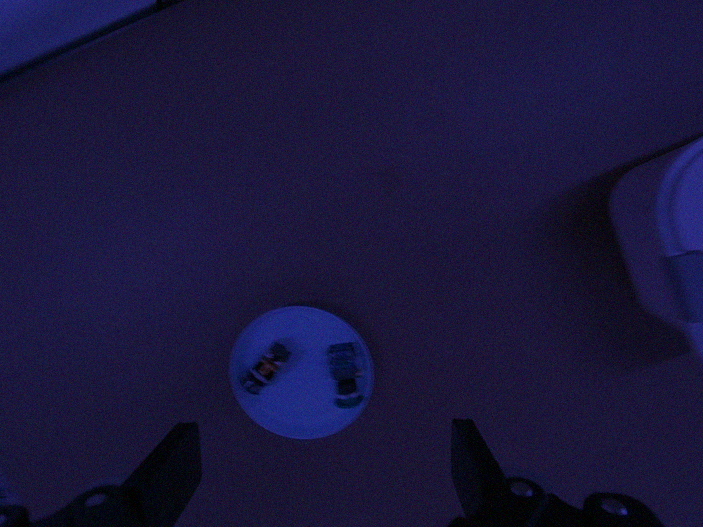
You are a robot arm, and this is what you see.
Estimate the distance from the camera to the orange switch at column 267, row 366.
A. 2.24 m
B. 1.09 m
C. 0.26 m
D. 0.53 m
D.
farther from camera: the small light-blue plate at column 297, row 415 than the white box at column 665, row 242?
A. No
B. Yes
B.
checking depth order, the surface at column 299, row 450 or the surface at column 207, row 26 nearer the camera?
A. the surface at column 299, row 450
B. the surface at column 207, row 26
B.
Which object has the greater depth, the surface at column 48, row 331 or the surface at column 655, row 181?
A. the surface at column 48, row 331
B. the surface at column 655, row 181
A.
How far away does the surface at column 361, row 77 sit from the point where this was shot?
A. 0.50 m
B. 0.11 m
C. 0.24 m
A.
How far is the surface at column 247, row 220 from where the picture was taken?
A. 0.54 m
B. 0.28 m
A.
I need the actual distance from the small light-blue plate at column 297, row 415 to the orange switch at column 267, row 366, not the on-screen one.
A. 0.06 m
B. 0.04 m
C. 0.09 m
C.
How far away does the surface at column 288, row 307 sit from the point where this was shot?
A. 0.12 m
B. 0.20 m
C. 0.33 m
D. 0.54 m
D.
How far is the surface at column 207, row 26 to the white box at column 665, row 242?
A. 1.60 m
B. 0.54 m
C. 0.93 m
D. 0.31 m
B.
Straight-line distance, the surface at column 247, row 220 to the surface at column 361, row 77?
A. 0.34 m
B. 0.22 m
B.
